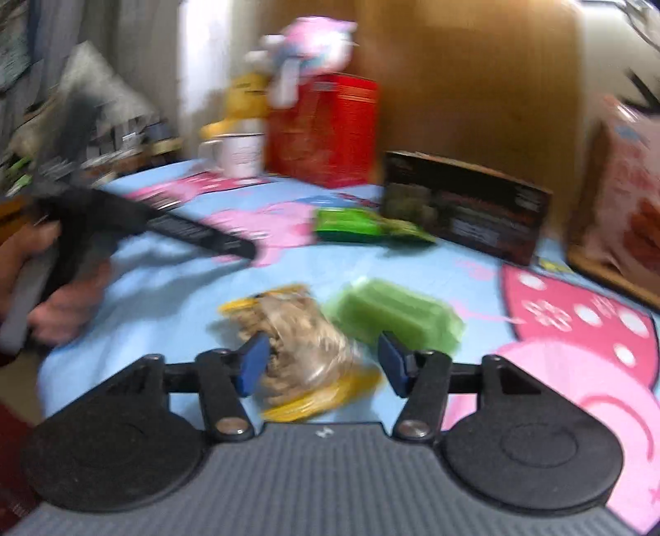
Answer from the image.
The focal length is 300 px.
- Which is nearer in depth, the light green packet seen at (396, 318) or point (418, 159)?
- The light green packet seen at (396, 318), by the look of it.
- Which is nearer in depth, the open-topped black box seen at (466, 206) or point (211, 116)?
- The open-topped black box seen at (466, 206), by the look of it.
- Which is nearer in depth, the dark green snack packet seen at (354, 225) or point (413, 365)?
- Point (413, 365), by the look of it.
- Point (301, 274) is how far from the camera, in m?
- The depth is 0.256 metres.
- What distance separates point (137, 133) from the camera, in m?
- 0.733 metres from the camera.
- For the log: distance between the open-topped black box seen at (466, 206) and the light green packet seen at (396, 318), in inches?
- The distance is about 8.5 inches.
